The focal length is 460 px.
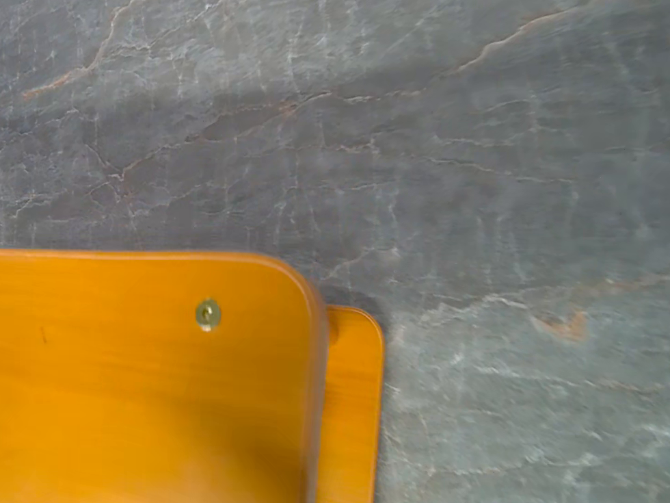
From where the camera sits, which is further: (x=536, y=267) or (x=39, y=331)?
(x=536, y=267)

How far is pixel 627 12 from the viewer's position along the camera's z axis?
26.5cm

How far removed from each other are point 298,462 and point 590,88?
0.226 metres

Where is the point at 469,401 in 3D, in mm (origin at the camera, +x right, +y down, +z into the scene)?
(61, 68, 240)

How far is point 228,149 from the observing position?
29.2 cm

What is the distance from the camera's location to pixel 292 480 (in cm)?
10.8

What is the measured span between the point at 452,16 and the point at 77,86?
0.847 feet

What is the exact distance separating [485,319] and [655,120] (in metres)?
0.106

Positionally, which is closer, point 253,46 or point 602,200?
point 602,200

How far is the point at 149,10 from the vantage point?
0.327 m

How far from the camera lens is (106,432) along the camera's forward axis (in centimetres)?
11.9

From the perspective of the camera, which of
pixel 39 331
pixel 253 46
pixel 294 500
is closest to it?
pixel 294 500

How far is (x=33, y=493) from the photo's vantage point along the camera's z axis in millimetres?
120

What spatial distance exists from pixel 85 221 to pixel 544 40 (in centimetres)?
28.7

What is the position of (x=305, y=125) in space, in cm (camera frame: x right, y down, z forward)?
(-2.0, -6.8, 28.5)

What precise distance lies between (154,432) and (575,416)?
0.630 ft

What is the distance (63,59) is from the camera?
13.31 inches

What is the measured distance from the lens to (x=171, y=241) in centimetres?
28.8

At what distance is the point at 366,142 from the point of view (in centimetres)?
27.6

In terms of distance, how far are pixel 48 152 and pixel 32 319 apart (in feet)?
0.812

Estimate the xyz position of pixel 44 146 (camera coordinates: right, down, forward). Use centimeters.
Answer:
(-22.7, -8.0, 32.7)

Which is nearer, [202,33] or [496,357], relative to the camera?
[496,357]

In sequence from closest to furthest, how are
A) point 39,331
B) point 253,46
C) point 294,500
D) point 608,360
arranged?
point 294,500, point 39,331, point 608,360, point 253,46
